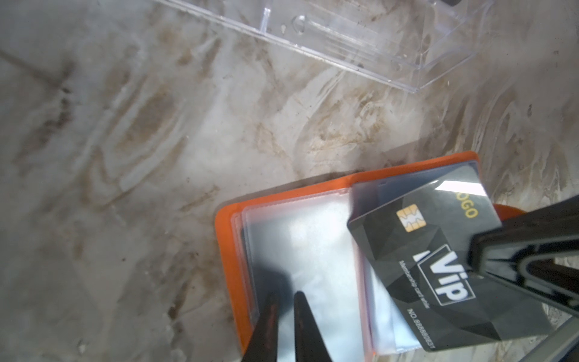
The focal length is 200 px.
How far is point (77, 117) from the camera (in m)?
0.08
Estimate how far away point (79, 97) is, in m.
0.08
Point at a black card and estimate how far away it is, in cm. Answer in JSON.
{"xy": [413, 235], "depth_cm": 9.4}
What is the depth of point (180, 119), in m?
0.09
